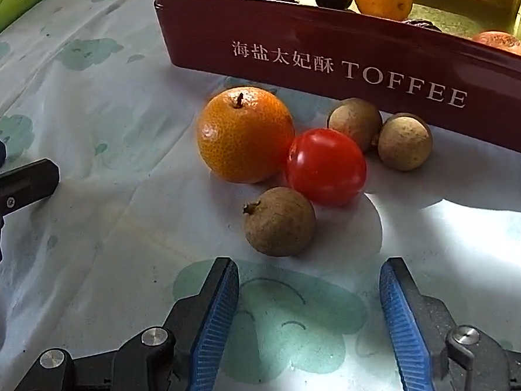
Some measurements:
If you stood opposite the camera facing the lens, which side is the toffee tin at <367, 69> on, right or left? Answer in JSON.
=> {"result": "left"}
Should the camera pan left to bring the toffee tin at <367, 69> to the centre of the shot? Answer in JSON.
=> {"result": "no"}
